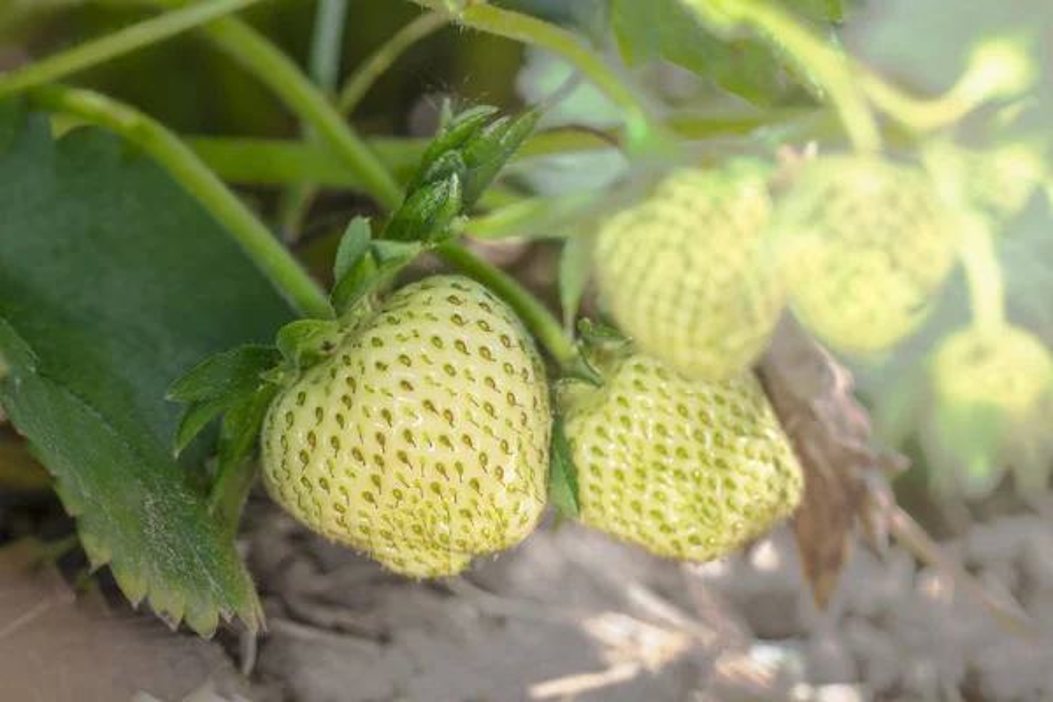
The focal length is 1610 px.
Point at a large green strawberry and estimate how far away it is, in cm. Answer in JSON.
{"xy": [416, 430], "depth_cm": 15.0}
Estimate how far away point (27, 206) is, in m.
0.175
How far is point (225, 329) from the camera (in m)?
0.175
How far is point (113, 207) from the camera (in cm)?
18.0
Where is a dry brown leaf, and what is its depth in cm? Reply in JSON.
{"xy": [827, 453], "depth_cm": 18.9}
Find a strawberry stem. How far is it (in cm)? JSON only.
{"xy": [515, 300], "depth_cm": 16.7}
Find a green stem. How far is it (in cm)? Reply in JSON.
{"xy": [193, 185], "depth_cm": 17.8}
